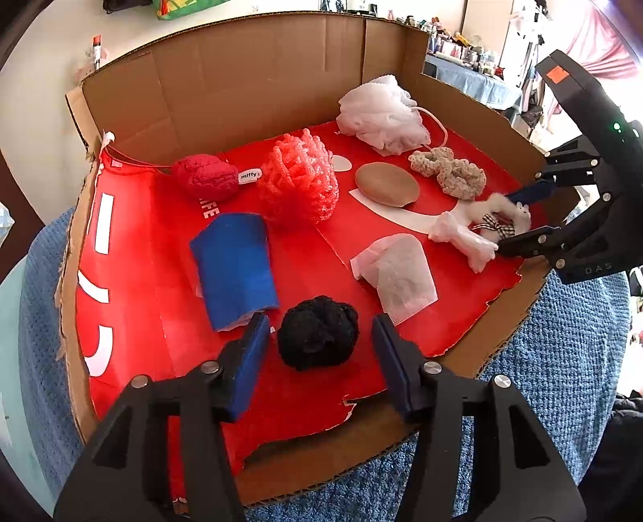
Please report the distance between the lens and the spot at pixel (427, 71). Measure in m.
0.66 m.

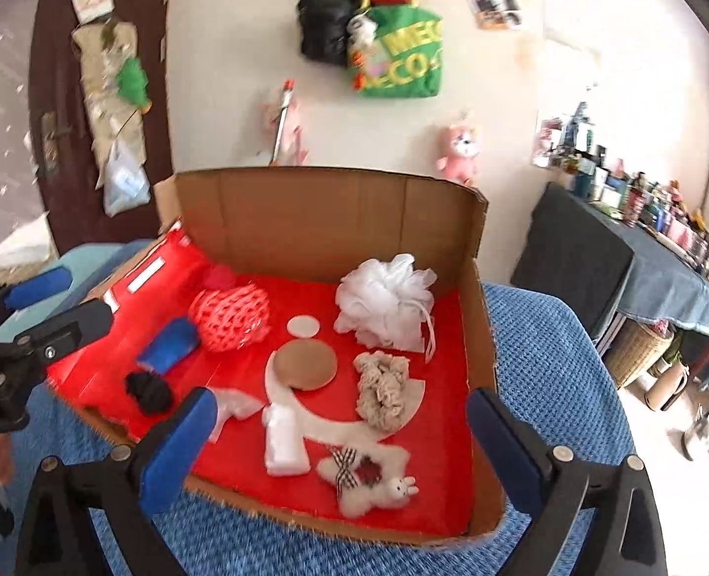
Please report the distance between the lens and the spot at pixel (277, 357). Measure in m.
0.24 m.

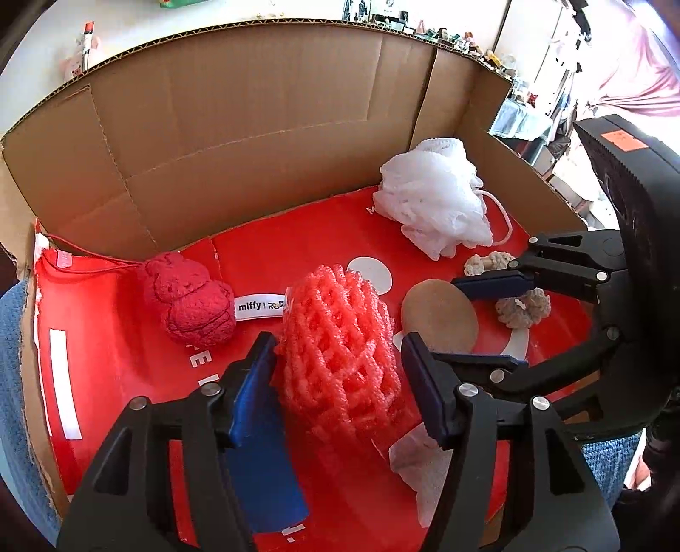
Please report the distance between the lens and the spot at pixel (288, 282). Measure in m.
0.16 m.

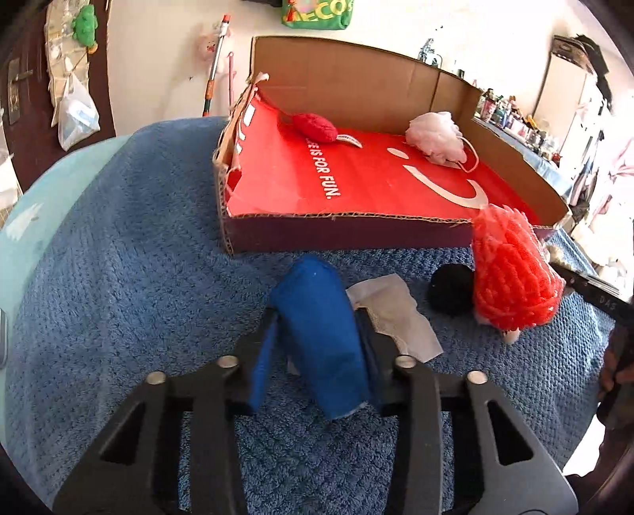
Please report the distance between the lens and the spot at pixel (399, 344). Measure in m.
0.12 m.

